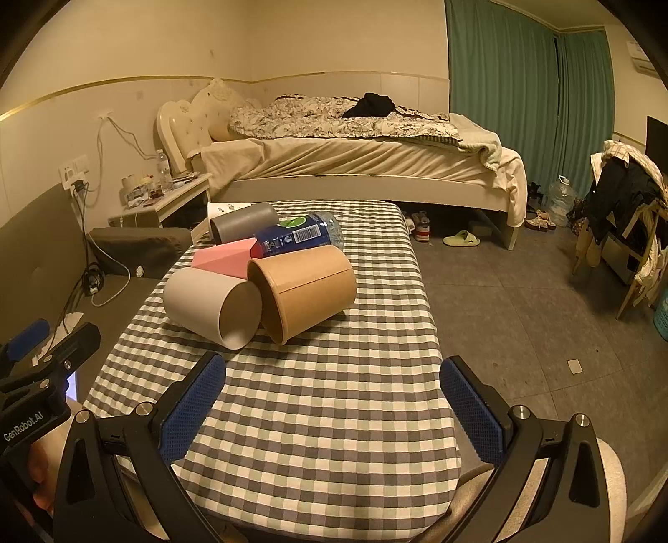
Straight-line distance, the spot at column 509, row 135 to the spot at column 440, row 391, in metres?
3.18 m
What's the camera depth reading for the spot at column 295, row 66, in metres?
1.95 m
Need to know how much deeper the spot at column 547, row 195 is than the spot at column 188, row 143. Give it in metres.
0.65 m
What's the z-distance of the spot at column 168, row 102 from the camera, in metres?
1.00 m
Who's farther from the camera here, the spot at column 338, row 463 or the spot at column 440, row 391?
The spot at column 440, row 391
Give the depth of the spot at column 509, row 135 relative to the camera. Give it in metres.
2.07 m
